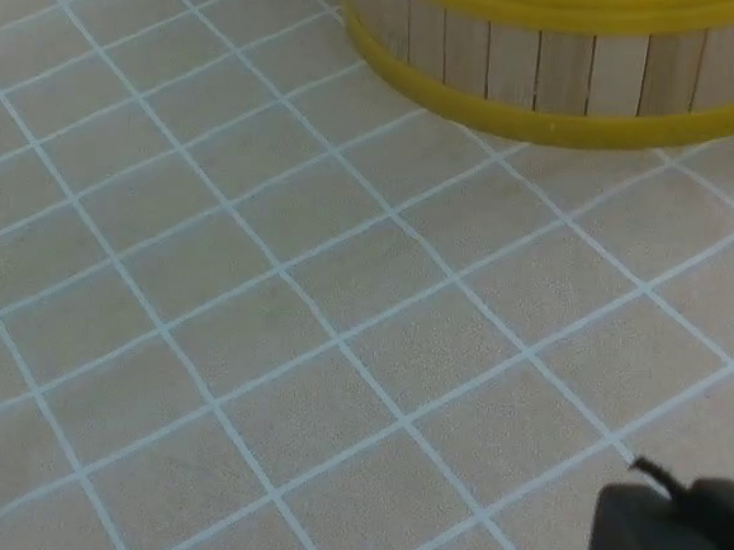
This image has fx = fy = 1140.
Depth to the spot at pixel <128, 257>, please. Answer: The spot at pixel <128, 257> sits about 41.1cm away.
From the camera, how far is the spot at pixel <564, 307>? Answer: Roughly 38.8cm from the viewpoint.
i need the depth for the spot at pixel <179, 383> Answer: It's about 37.2cm away.
Distance of the spot at pixel <346, 525> from the lens? Answer: Roughly 33.8cm.
Report the depth value at the spot at pixel <223, 477>. Answer: Looks like 34.9cm.
Which has more distance from the camera: the spot at pixel <225, 524> or the spot at pixel <581, 1>? Answer: The spot at pixel <581, 1>, it's more distant.
